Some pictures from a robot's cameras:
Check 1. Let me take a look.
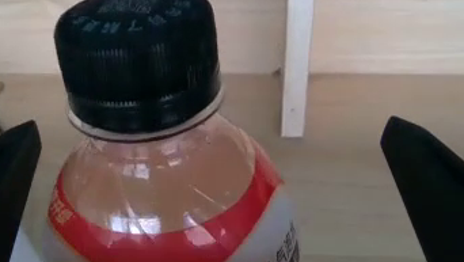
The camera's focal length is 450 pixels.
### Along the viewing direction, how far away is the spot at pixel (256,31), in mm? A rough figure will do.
Approximately 415 mm

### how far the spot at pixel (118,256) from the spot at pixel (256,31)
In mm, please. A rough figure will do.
Approximately 356 mm

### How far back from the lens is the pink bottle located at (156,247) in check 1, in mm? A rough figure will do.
Approximately 79 mm

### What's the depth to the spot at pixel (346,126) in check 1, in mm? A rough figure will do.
Approximately 386 mm

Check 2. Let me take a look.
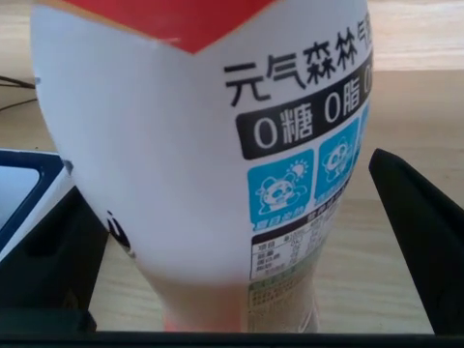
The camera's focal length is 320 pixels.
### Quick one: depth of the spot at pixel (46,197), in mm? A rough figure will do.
Approximately 166 mm

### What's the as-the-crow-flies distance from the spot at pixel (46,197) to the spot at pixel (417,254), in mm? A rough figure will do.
Approximately 169 mm

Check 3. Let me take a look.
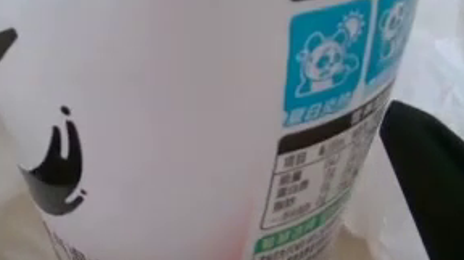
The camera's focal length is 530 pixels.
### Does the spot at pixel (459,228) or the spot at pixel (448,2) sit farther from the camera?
The spot at pixel (448,2)

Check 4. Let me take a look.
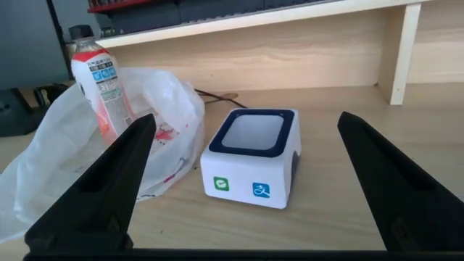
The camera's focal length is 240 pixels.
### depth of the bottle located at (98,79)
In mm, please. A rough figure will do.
Approximately 348 mm

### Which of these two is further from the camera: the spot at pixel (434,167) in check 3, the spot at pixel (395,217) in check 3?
The spot at pixel (395,217) in check 3

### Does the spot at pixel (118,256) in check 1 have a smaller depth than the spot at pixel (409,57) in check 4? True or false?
True

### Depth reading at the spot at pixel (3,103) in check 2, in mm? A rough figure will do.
Approximately 413 mm

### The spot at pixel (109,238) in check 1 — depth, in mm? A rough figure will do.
Approximately 80 mm

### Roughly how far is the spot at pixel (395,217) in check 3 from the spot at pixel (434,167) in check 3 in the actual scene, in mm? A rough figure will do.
Approximately 81 mm

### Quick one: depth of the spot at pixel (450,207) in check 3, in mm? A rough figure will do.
Approximately 102 mm

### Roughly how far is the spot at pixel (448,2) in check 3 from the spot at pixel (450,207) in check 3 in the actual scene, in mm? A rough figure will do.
Approximately 88 mm

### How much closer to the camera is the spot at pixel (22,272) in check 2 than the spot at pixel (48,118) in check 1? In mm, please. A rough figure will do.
339 mm

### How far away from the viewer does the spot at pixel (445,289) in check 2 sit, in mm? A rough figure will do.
Approximately 82 mm

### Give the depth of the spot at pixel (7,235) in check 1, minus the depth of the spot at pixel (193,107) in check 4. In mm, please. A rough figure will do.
-308 mm

